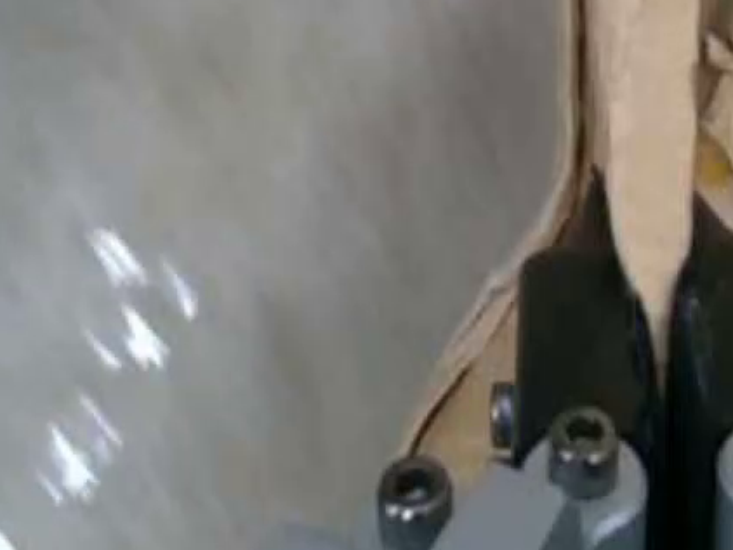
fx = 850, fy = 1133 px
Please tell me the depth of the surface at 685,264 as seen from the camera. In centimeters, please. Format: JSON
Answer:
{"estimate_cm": 10.9}
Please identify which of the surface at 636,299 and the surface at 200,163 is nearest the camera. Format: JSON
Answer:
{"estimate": "surface at 636,299"}
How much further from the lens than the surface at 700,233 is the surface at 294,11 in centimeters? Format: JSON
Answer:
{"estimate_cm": 14.6}
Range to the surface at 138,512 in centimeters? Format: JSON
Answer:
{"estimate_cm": 23.8}
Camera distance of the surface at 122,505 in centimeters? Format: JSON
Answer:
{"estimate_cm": 24.0}
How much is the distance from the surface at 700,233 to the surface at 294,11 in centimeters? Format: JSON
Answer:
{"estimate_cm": 16.9}
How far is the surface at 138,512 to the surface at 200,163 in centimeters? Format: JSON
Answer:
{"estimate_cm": 7.3}
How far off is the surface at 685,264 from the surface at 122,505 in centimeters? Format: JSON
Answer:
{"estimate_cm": 17.3}
